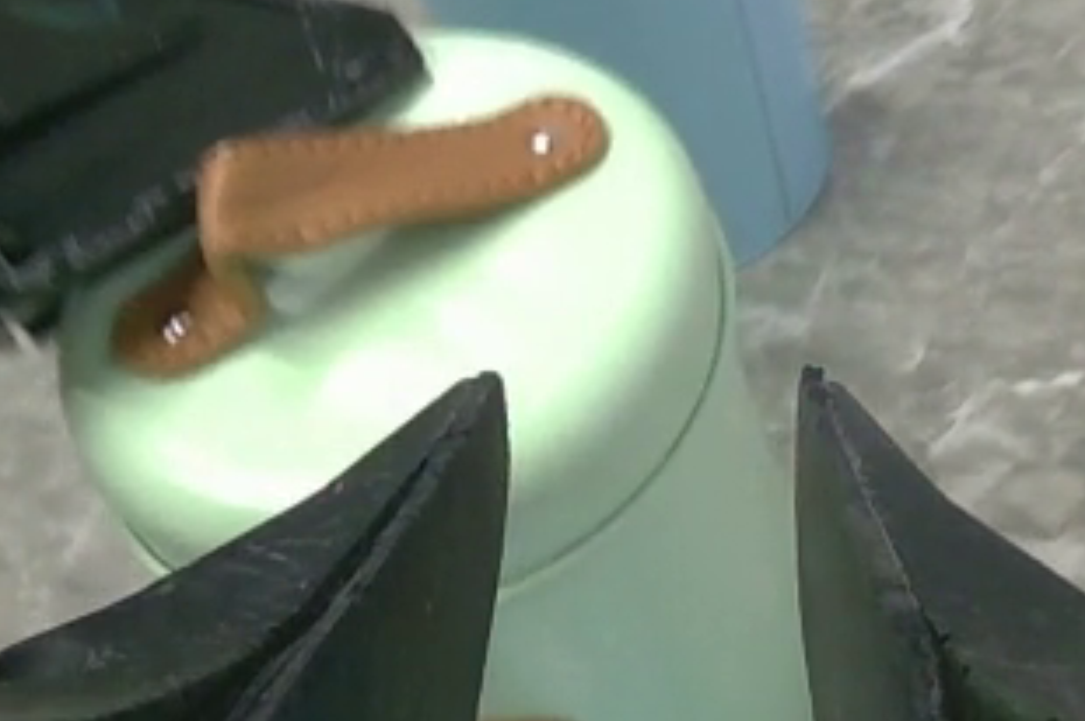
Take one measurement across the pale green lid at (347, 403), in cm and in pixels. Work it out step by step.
True size ≈ 9.8 cm
Endpoints: (150, 551), (680, 154)
Size in pixels = √((680 − 150)² + (551 − 154)²) = 662 px
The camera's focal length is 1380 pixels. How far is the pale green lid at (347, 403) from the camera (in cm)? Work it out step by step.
Distance from the camera = focal length × true size ÷ size in pixels = 1380 × 9.8 ÷ 662 = 20.4 cm
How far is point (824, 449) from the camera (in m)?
0.12
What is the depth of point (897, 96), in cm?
45.1
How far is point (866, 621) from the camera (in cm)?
8.9
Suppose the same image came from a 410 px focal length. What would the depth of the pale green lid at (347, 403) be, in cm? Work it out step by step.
Distance from the camera = focal length × true size ÷ size in pixels = 410 × 9.8 ÷ 662 = 6.1 cm
